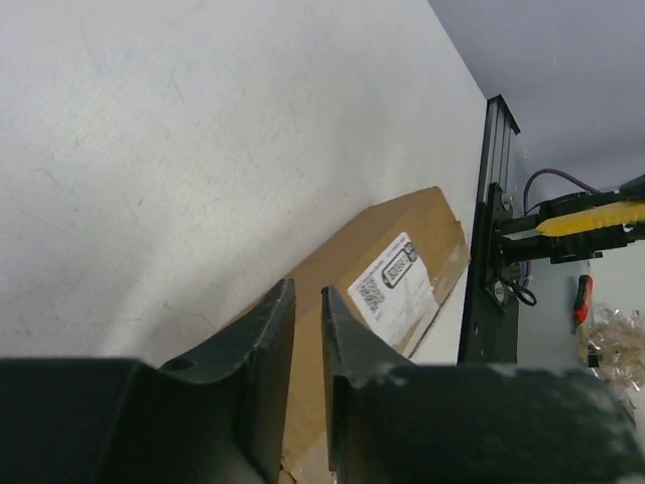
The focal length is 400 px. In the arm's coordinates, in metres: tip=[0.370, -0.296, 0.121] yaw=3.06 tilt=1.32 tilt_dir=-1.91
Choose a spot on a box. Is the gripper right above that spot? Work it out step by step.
Box: pixel (395, 262)
Spot straight below the gripper: (181, 319)
Gap right in the picture ≈ 0.103 m
Gap up in the picture ≈ 0.041 m
Picture right, in the arm's axes = (cos(yaw), sin(yaw)) = (cos(3.06), sin(3.06)) = (-0.997, 0.082)
Picture up, in the arm's axes = (-sin(yaw), cos(yaw)) = (-0.082, -0.997)
Move = gap right × picture right + gap up × picture up = 0.103 × (-0.997, 0.082) + 0.041 × (-0.082, -0.997) = (-0.106, -0.032) m
Goal = tip + move = (0.370, -0.296) + (-0.106, -0.032) = (0.264, -0.328) m
Length of the move = √((-0.106)² + (-0.032)²) = 0.111 m
Lined up (within 0.02 m)? 0.111 ≥ 0.02, so no
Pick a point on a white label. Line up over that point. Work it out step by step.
White label: pixel (393, 296)
Spot straight below the gripper: (181, 319)
Gap right in the picture ≈ 0.099 m
Gap up in the picture ≈ 0.017 m
Picture right, in the arm's axes = (cos(yaw), sin(yaw)) = (cos(3.06), sin(3.06)) = (-0.997, 0.082)
Picture up, in the arm's axes = (-sin(yaw), cos(yaw)) = (-0.082, -0.997)
Move = gap right × picture right + gap up × picture up = 0.099 × (-0.997, 0.082) + 0.017 × (-0.082, -0.997) = (-0.100, -0.009) m
Goal = tip + move = (0.370, -0.296) + (-0.100, -0.009) = (0.270, -0.305) m
Length of the move = √((-0.100)² + (-0.009)²) = 0.100 m
Already lined up (within 0.02 m)? 0.100 ≥ 0.02, so no
